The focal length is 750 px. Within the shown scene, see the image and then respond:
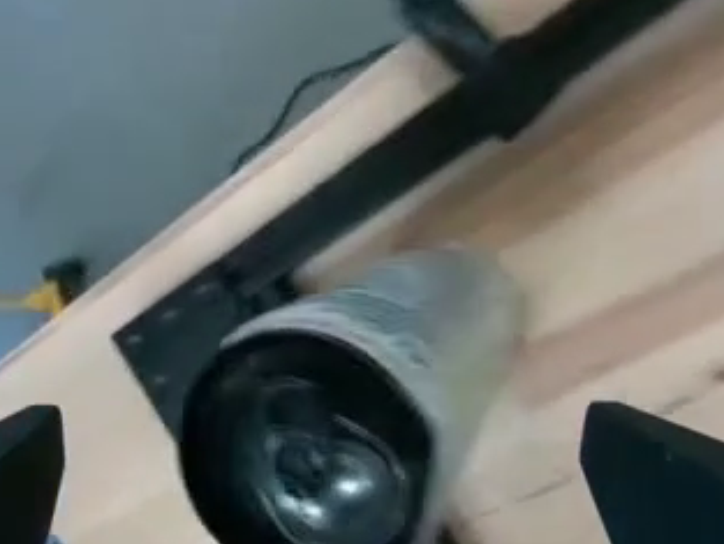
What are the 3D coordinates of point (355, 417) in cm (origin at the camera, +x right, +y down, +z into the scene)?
(-0.2, 2.6, 13.4)

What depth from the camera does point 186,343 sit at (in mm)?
293

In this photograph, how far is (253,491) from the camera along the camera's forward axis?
0.464ft

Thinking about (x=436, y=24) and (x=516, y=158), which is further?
(x=516, y=158)

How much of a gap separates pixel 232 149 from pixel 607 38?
1026 millimetres

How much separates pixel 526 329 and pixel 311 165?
0.324 ft

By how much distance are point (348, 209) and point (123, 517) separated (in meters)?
0.188

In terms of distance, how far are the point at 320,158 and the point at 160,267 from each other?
8.5 centimetres

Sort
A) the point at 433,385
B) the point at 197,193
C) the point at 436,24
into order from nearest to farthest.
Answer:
the point at 433,385 < the point at 436,24 < the point at 197,193

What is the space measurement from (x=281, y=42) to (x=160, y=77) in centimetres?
22.4

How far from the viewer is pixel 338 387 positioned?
5.28 inches

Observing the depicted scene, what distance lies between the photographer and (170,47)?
1.237 metres

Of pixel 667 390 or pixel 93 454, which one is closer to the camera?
pixel 667 390

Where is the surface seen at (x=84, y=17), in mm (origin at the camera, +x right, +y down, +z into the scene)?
(-485, -445, 1274)

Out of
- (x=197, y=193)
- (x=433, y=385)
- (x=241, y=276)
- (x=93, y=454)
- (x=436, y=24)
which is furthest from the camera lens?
(x=197, y=193)

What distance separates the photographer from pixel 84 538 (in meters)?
0.352

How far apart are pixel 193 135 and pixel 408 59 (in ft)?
3.410

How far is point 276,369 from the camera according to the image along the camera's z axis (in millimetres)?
137

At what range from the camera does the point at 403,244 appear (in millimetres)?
288

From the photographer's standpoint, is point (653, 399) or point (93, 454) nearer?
point (653, 399)

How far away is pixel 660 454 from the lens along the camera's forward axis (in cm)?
9.3

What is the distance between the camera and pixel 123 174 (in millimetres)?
1298

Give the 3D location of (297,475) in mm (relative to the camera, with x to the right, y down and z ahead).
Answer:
(-12, 38, 138)
